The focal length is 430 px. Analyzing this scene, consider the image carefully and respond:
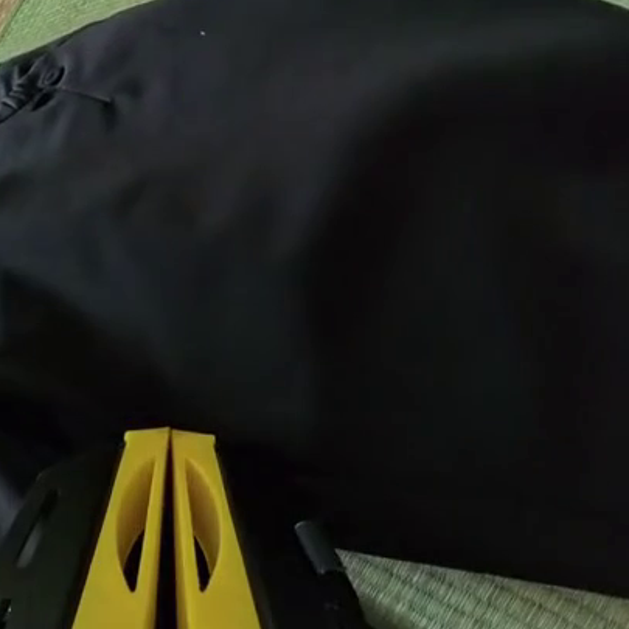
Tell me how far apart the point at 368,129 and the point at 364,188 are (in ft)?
0.090

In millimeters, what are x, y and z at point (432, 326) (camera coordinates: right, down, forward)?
(42, 3, 160)

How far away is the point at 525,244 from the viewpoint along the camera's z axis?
15.6cm

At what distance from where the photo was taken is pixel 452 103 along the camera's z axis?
176 mm

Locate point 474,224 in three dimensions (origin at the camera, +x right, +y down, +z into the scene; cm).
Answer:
(6.0, -3.5, 16.5)

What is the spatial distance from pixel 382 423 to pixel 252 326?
6.1 cm

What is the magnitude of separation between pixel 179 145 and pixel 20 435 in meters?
0.162

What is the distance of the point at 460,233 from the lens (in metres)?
0.166

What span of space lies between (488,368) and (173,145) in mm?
172

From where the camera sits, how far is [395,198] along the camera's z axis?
0.174 m

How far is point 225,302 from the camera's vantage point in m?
0.174

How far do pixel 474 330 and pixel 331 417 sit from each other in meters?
0.060

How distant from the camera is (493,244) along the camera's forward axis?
16.2cm

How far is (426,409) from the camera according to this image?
0.496 ft

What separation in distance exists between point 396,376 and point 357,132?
9.9cm

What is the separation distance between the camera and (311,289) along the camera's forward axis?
17.0 cm

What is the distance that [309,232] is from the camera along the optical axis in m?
0.175

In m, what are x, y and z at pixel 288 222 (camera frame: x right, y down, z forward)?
(-0.009, -0.037, 0.179)
